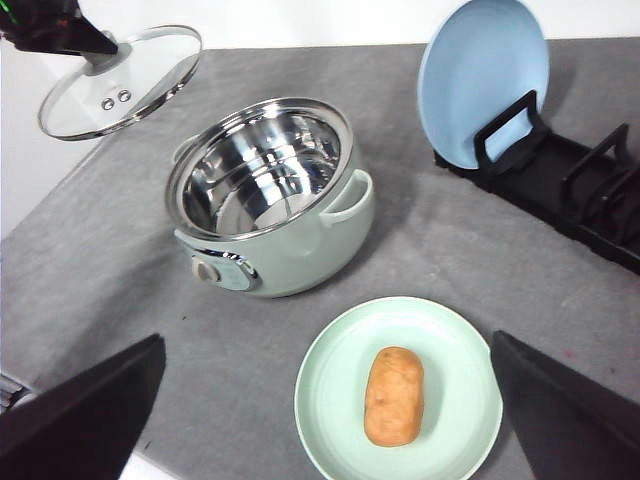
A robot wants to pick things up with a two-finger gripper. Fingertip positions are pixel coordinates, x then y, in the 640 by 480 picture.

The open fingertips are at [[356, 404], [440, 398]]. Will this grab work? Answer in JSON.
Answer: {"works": true}

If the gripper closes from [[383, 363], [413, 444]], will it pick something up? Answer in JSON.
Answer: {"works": false, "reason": "finger_hits_object"}

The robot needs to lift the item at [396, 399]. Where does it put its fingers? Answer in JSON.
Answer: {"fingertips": [[361, 394], [436, 403]]}

